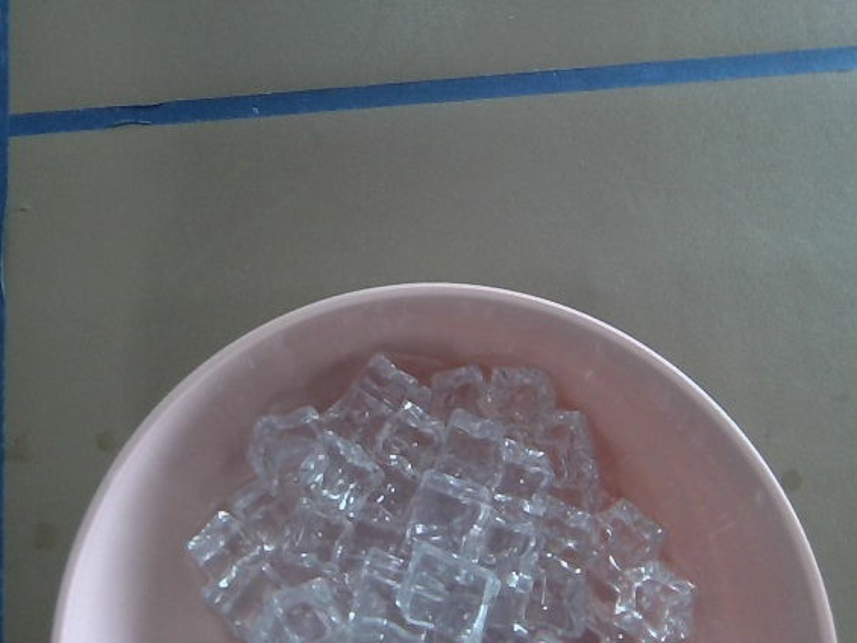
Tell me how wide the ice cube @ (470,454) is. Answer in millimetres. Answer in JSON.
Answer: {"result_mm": 20}
